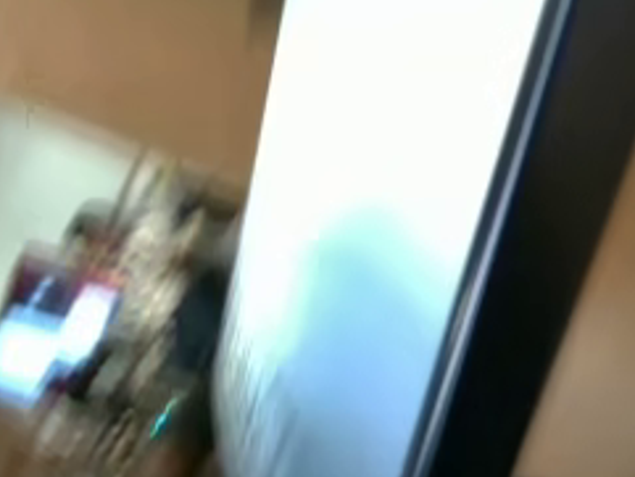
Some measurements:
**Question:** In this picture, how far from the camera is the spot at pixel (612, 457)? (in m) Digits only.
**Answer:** 0.486

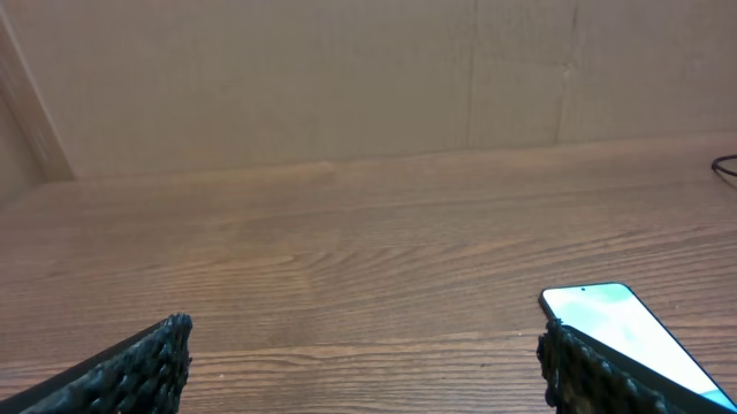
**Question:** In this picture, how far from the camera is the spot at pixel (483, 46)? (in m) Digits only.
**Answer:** 0.544

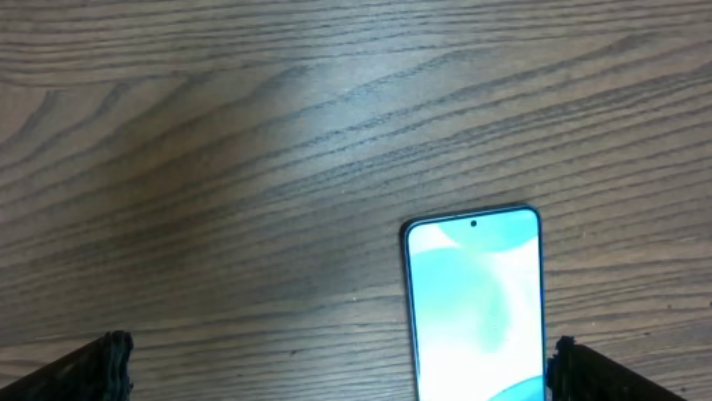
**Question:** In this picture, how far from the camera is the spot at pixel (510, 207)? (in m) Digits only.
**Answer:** 0.240

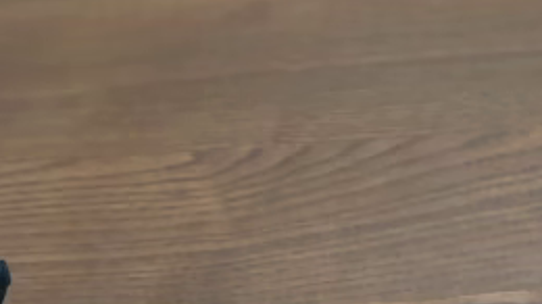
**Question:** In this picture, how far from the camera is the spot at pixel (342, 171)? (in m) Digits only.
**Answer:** 0.380

